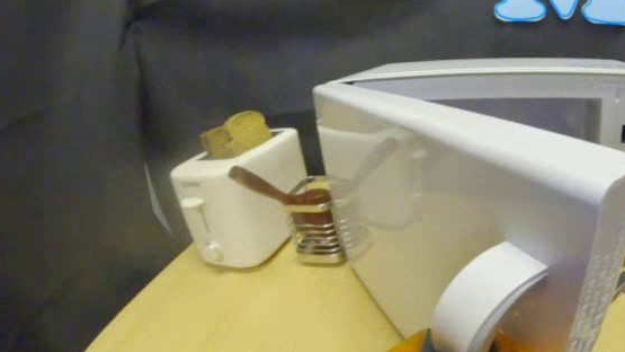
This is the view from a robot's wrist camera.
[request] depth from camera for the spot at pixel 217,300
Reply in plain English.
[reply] Maybe 47.2 centimeters.
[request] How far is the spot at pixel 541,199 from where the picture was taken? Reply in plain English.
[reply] Around 9.2 centimeters.
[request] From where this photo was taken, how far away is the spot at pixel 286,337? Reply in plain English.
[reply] Estimated at 37.7 centimeters.
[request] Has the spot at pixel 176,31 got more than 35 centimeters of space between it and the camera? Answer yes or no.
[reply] Yes
